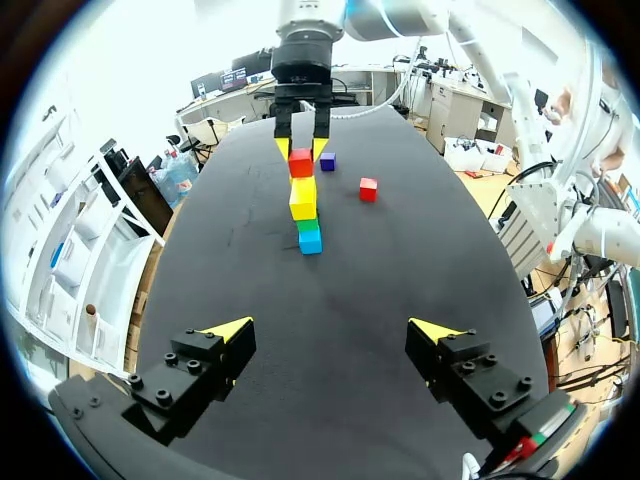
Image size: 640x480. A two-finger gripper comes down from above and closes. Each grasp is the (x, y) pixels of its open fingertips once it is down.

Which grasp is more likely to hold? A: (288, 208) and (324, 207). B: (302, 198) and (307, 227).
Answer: A

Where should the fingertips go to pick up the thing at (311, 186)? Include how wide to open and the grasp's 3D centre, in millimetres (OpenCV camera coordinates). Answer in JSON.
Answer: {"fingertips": [[287, 211], [323, 206]], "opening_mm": 53, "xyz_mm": [-35, -50, 294]}

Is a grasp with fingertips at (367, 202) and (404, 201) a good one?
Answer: No

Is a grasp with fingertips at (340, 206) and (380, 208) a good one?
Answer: No

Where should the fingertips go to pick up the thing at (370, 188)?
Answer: [[355, 191], [381, 194]]

